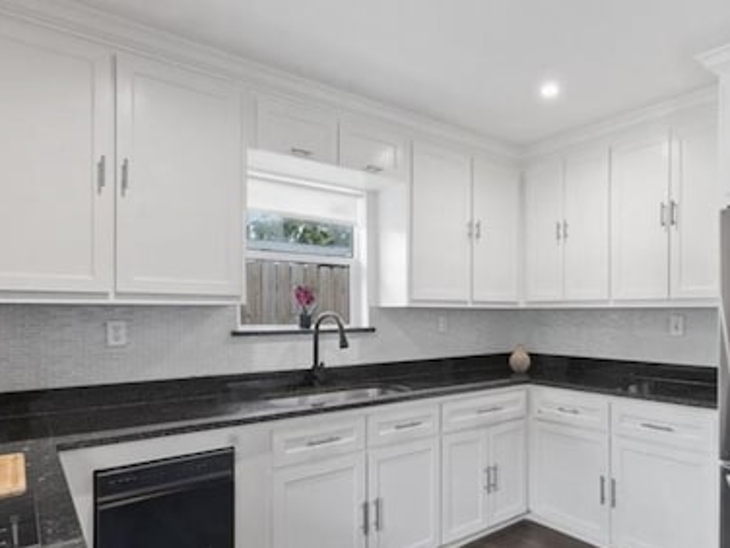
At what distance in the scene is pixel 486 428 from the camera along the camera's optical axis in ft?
9.98

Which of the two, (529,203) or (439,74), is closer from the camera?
(439,74)

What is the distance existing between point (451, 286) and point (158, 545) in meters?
2.06

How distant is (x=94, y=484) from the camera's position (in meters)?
1.93

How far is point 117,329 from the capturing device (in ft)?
8.50

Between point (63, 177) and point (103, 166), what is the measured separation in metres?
0.15

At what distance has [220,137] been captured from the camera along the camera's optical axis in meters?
2.58

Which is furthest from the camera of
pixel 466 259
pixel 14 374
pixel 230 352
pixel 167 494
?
pixel 466 259

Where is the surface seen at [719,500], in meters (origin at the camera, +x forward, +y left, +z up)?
(2.07, -1.53, -0.98)

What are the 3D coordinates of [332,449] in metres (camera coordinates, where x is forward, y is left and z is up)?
(2.46, 0.13, -0.80)

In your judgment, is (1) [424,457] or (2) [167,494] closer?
(2) [167,494]

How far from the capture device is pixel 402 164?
10.5 ft

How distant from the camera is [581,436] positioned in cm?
292

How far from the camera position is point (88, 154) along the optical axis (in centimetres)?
229

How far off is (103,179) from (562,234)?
2519 mm

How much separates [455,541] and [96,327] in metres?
2.10

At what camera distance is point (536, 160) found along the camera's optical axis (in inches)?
143

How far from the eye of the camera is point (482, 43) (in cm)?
233

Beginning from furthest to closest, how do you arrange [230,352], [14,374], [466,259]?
[466,259] → [230,352] → [14,374]

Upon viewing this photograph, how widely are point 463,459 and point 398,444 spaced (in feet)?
1.62

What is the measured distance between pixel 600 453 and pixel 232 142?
2.48m

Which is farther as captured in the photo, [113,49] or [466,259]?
[466,259]

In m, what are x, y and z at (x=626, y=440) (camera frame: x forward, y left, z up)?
(2.67, -1.40, -0.89)
